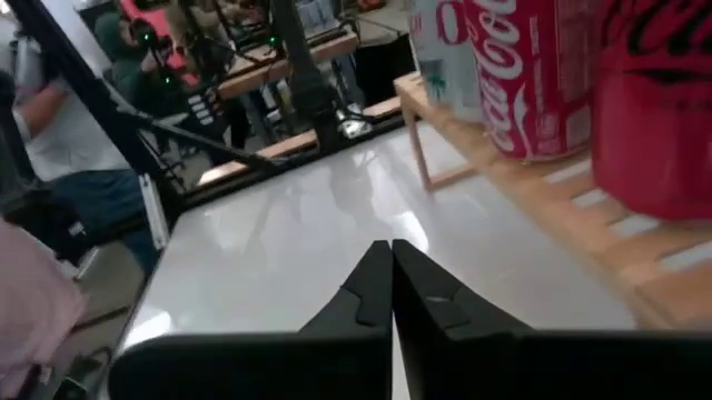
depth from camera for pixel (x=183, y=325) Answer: 18.8 inches
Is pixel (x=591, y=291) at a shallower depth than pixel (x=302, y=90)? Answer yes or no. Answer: yes
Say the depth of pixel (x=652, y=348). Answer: 1.4 inches
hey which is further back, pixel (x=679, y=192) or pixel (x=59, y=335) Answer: pixel (x=59, y=335)
